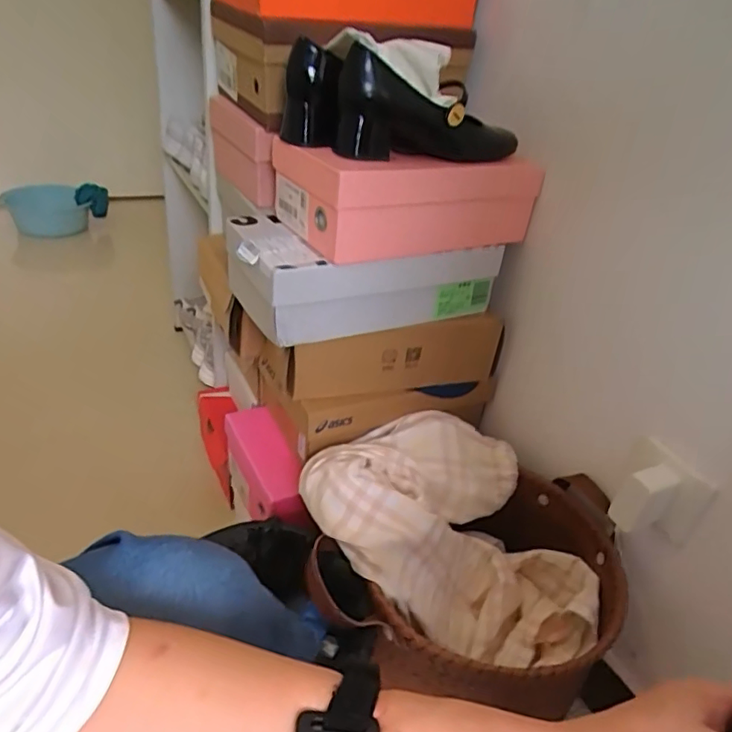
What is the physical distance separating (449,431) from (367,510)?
0.635ft

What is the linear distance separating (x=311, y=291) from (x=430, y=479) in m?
0.277

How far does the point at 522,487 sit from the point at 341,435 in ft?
0.868

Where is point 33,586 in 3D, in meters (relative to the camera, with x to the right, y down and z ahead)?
(-0.138, 0.092, 0.231)

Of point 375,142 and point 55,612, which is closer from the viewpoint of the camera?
point 55,612

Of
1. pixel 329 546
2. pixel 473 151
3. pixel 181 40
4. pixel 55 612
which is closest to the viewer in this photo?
pixel 55 612

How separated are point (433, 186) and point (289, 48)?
225 millimetres

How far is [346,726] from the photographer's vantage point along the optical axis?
235 mm

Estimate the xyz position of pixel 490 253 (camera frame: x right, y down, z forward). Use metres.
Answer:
(0.163, -0.148, 0.731)

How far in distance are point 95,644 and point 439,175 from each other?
1.839 ft

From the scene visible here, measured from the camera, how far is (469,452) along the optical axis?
0.754 m

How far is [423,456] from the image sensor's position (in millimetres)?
711

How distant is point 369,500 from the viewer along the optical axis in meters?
0.596

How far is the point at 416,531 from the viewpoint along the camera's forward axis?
1.943 ft

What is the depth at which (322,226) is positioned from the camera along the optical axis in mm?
615

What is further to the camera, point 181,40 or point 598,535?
point 181,40

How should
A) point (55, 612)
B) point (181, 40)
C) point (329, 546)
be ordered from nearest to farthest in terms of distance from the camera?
point (55, 612) < point (329, 546) < point (181, 40)

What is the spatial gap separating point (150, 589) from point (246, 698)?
3.93 inches

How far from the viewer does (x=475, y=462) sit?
2.466 ft

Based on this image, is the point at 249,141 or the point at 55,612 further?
the point at 249,141

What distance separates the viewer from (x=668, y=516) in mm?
629

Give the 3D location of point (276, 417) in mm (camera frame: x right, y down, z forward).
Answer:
(-140, 80, 873)

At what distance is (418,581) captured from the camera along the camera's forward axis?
59.5 cm
